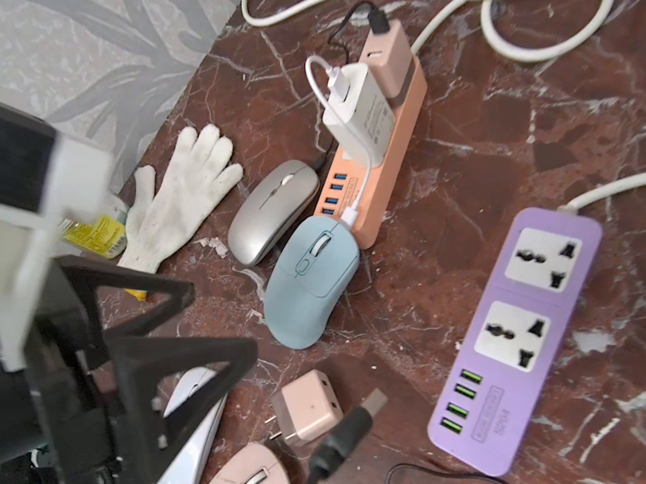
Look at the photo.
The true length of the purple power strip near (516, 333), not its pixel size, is 16 centimetres.
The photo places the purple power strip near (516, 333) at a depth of 25 centimetres.
